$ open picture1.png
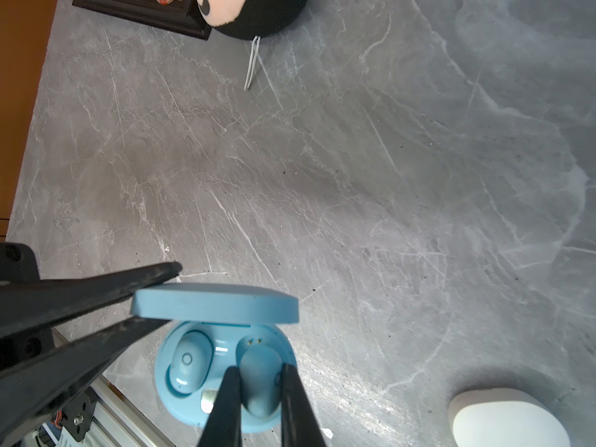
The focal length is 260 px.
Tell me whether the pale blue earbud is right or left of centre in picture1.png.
left
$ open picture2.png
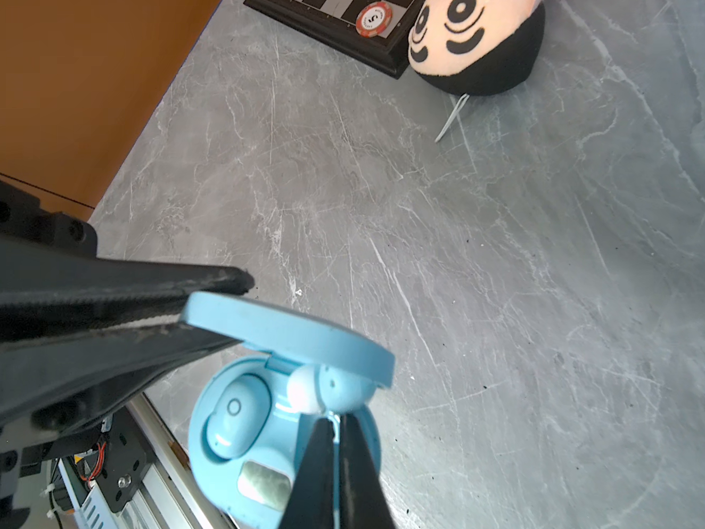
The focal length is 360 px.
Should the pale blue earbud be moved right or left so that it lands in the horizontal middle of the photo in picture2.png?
right
